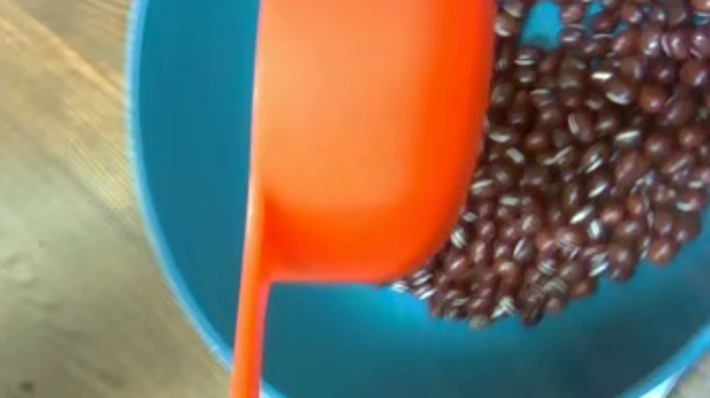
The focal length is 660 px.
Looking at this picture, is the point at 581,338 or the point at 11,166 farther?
the point at 11,166

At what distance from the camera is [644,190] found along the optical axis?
0.17 meters

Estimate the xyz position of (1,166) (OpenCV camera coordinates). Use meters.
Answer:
(-0.260, -0.025, 0.452)

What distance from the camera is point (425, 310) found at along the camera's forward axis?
0.20 m

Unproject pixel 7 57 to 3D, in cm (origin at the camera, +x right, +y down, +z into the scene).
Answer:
(-24.5, -10.1, 43.8)

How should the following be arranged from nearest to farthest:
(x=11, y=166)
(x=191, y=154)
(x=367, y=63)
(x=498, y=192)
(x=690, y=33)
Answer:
(x=367, y=63), (x=690, y=33), (x=498, y=192), (x=191, y=154), (x=11, y=166)

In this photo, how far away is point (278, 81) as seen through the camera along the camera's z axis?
87 millimetres

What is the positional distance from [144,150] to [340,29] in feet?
0.41

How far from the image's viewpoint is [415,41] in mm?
89

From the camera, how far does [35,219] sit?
0.43 meters

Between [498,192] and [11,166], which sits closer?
[498,192]

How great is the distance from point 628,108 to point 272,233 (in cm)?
11.0

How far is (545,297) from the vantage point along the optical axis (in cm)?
18.2

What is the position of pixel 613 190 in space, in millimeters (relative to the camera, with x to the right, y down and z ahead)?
(61, -2, 168)

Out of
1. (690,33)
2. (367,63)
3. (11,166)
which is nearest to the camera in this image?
(367,63)

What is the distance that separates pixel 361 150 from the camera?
0.292 feet

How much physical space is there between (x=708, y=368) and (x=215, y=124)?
0.17 metres

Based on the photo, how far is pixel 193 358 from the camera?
0.34 meters

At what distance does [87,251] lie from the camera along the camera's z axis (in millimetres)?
390

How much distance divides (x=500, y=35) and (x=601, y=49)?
2.7 cm

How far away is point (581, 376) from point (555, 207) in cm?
4.6

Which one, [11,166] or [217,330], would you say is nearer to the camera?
[217,330]

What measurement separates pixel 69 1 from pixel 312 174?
364 millimetres
